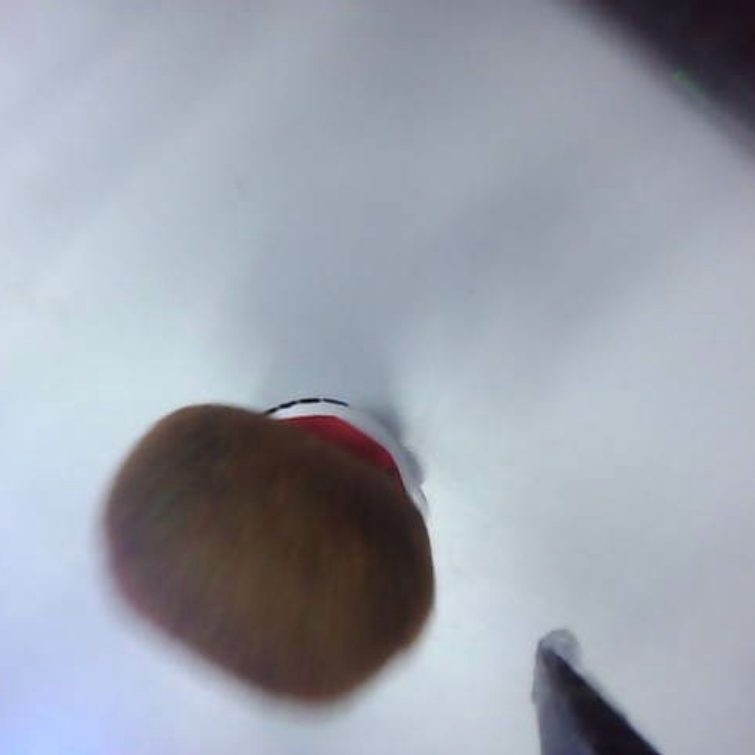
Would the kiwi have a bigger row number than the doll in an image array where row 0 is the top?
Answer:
yes
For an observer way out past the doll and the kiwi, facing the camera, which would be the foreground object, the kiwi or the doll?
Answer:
the doll
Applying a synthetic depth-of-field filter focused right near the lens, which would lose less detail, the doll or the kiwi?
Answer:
the kiwi
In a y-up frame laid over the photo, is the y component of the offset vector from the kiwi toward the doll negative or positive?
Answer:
positive
